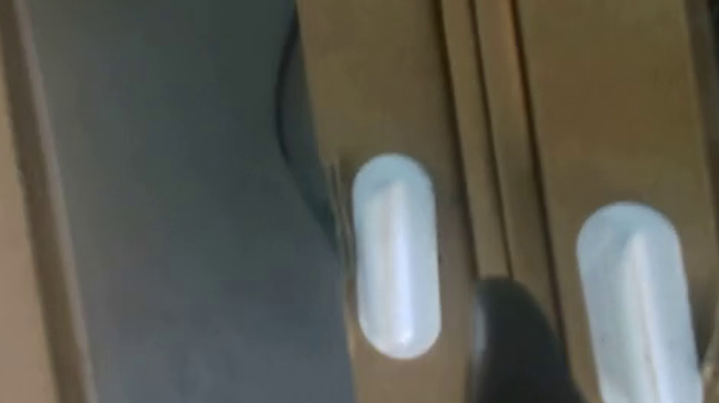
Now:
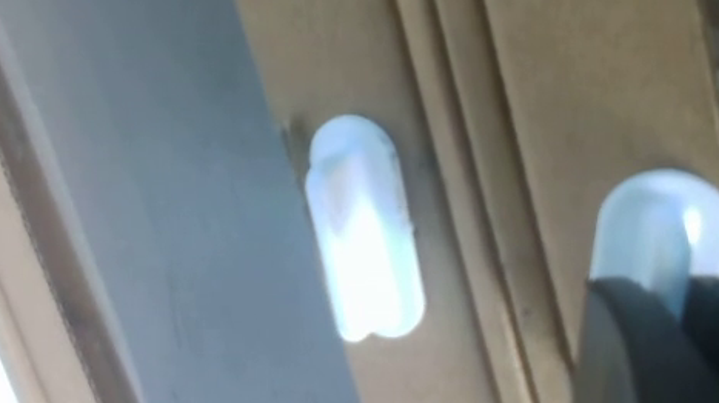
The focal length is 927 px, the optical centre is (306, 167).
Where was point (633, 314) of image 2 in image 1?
on the gripper
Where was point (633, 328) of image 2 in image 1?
on the gripper
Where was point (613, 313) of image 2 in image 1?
on the gripper
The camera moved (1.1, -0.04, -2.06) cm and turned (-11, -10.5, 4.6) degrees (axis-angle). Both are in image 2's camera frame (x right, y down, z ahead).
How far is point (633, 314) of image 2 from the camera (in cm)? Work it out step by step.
Match in image 1: it moves with the camera, so can't triangulate
Estimated depth ≈ 9.0 cm
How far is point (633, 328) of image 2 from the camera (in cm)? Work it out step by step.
Match in image 1: it moves with the camera, so can't triangulate
Estimated depth ≈ 8.5 cm
